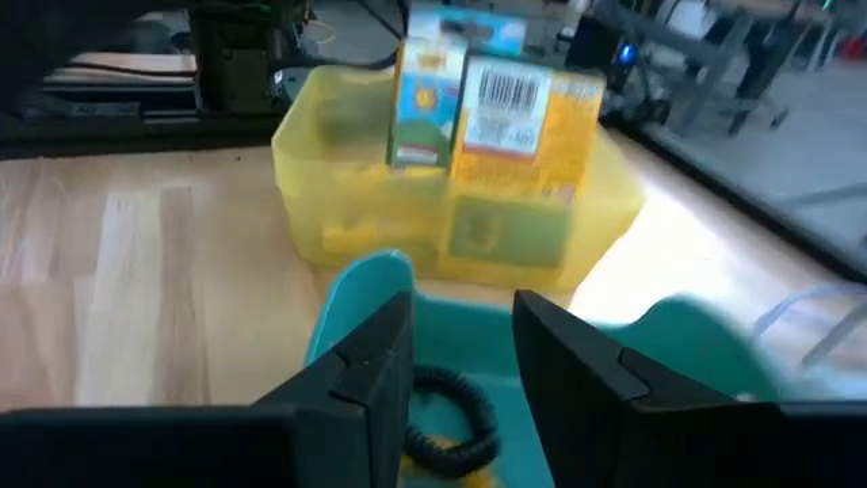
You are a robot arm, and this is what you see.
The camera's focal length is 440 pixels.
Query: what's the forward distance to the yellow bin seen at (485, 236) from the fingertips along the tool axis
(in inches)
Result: 4.7 inches
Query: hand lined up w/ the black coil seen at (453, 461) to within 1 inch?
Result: No
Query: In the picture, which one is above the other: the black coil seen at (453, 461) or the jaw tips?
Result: The jaw tips
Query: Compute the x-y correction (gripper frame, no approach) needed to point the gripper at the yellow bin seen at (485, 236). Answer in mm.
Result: 18 millimetres right and 22 millimetres down
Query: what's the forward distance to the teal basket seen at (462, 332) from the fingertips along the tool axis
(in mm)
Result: 64 millimetres
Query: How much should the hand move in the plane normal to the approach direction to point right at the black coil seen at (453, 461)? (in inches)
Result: 0.1 inches left and 2.6 inches down
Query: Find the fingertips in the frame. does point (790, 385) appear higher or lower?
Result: Lower
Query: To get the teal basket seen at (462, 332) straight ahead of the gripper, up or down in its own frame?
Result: Down
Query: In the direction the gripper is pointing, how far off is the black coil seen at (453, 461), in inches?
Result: 0.6 inches
